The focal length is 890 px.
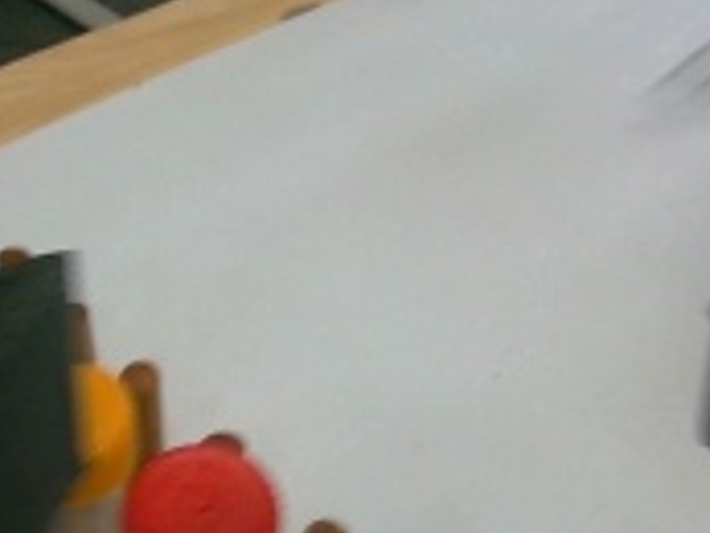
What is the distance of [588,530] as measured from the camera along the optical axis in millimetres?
268

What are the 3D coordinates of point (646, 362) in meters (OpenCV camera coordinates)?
(0.104, 0.035, 0.323)

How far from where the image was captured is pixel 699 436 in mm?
299

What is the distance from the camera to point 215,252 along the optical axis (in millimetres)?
356

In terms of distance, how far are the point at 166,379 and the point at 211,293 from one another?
0.150 ft

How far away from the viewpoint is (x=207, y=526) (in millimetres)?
115

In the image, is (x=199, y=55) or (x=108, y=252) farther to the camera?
(x=199, y=55)

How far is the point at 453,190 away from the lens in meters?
0.397

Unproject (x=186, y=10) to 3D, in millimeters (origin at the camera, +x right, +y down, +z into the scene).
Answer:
(-106, -160, 556)

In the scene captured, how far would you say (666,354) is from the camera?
0.327 m

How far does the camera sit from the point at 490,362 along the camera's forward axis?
1.044 ft

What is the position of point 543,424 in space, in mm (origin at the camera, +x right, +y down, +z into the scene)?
(63, 53, 299)

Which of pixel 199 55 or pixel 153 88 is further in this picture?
pixel 199 55

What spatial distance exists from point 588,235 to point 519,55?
0.514 feet

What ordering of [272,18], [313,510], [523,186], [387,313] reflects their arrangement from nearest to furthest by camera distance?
[313,510] → [387,313] → [523,186] → [272,18]

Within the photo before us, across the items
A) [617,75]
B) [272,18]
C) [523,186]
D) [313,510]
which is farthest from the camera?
[272,18]

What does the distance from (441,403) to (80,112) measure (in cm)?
23.8

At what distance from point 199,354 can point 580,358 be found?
136mm

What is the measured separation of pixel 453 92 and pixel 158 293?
20.3 centimetres

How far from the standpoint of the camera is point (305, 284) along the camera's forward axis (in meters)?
0.344

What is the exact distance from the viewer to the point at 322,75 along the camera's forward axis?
18.34 inches

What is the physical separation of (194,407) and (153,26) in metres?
0.318

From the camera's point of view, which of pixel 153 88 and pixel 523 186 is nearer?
pixel 523 186
